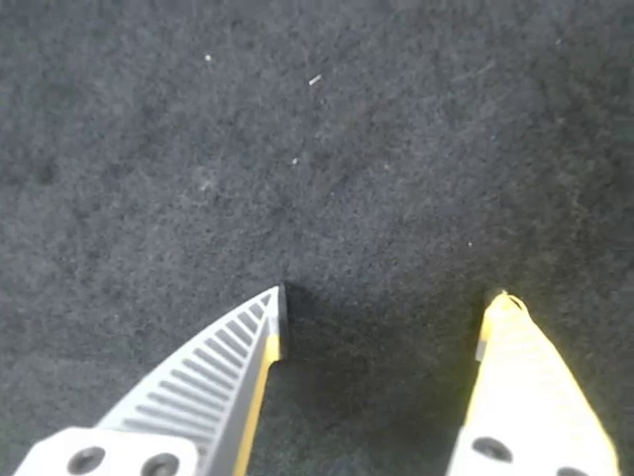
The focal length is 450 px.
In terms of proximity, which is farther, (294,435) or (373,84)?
(294,435)

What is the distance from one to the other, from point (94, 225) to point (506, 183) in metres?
0.11

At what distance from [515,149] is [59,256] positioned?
0.13 metres

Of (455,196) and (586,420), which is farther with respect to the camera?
(455,196)

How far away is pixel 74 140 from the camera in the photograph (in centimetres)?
12.2

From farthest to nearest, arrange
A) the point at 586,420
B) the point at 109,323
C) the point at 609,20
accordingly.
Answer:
the point at 109,323 > the point at 609,20 > the point at 586,420

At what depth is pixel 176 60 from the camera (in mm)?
116

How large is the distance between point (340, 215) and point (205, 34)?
5.8 centimetres

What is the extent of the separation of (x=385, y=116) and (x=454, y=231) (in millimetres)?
36

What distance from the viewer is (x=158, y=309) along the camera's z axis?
131 millimetres

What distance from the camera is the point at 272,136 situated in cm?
11.9

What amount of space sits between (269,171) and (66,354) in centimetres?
8.4

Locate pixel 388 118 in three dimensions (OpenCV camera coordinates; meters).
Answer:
(0.019, -0.031, 0.116)

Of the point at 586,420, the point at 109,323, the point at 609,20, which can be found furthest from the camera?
the point at 109,323

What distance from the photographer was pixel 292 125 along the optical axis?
118 mm

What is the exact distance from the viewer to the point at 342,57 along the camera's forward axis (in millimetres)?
113

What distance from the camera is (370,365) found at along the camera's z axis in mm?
133

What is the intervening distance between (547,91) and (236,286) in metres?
0.10

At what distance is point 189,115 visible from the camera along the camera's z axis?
0.12m

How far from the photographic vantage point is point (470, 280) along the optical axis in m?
0.12

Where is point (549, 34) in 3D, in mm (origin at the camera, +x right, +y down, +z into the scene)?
(57, -50, 109)

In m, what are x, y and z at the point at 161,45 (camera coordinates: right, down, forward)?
(-0.040, -0.050, 0.115)
